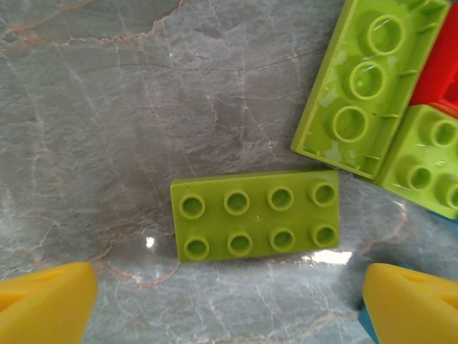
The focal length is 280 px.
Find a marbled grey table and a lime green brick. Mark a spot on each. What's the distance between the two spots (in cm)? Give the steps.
Marbled grey table: at (107, 107), depth ≈ 10.7 cm
Lime green brick: at (256, 224), depth ≈ 10.5 cm
Offset across the image ≈ 7.2 cm
Depth offset = 10.7 − 10.5 = 0.2 cm
Straight-line distance = √(offset across the image² + depth offset²) = √(7.2² + 0.2²) = 7.2 cm
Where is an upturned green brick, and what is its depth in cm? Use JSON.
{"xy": [372, 79], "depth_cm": 10.2}
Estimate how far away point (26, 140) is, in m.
0.107
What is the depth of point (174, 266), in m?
0.118
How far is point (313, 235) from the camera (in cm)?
10.4
